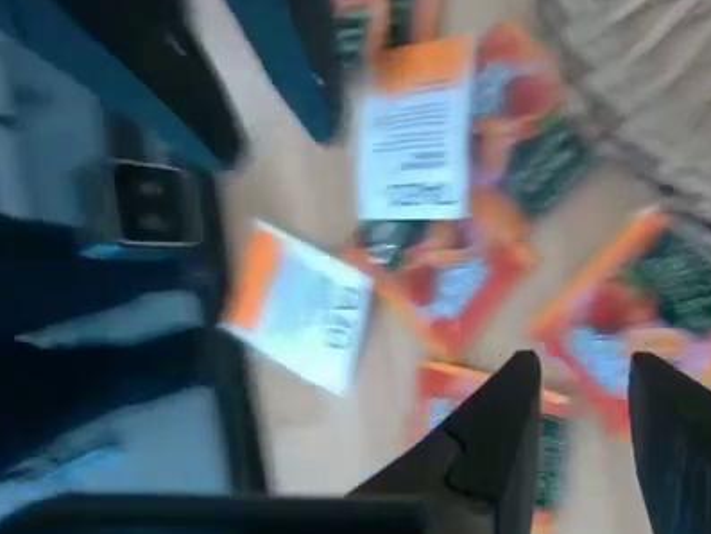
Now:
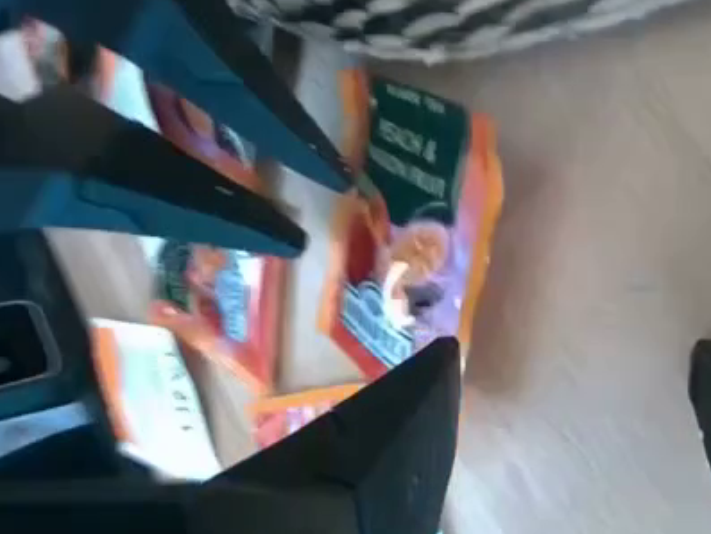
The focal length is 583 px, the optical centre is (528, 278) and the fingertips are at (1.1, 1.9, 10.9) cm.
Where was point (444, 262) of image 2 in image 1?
[684, 358]
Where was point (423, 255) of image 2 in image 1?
[667, 348]
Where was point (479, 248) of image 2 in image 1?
out of view
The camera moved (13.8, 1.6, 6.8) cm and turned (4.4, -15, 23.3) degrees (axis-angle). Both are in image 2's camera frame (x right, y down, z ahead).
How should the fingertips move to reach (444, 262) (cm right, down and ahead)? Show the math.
Match in image 1: (684, 358)
Lens distortion: small
With the camera's turn undone = (684, 358) rotated by (-4.4, 15, -23.3) degrees = (895, 304)
Shift in x = 895 − 444 = 451 px
Pixels from centre = 895 − 528 = 367 px
Depth = (focal length × move right − pixels from centre × move ahead) ÷ shift = (583 × 13.8 − 367 × 6.8) ÷ 451 = (8045.4 − 2495.6) ÷ 451 = 5549.8 ÷ 451 = 12.3 cm
Right of the camera = (x − centre x) × depth ÷ focal length = (444 − 528) × 12.3 ÷ 583 = -1.8 cm
Down from the camera = (y − centre y) × depth ÷ focal length = (262 − 278) × 12.3 ÷ 583 = -0.3 cm
Offset = (right, down, depth) − fingertips = (-1.8, -0.3, 12.3) − (1.1, 1.9, 10.9) = (-2.9, -2.2, 1.4) cm
Between the fingers? no
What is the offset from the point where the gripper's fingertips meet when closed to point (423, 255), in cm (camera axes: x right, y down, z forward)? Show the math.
Match in image 1: (667, 348)
Lens distortion: small
With the camera's turn undone = (667, 348) rotated by (-4.4, 15, -23.3) degrees = (870, 302)
Shift in x = 870 − 423 = 447 px
Pixels from centre = 870 − 528 = 342 px
Depth = (focal length × move right − pixels from centre × move ahead) ÷ shift = (583 × 13.8 − 342 × 6.8) ÷ 447 = (8045.4 − 2325.6) ÷ 447 = 5719.8 ÷ 447 = 12.8 cm
Right of the camera = (x − centre x) × depth ÷ focal length = (423 − 528) × 12.8 ÷ 583 = -2.3 cm
Down from the camera = (y − centre y) × depth ÷ focal length = (255 − 278) × 12.8 ÷ 583 = -0.5 cm
Offset = (right, down, depth) − fingertips = (-2.3, -0.5, 12.8) − (1.1, 1.9, 10.9) = (-3.4, -2.4, 1.9) cm
Between the fingers? no
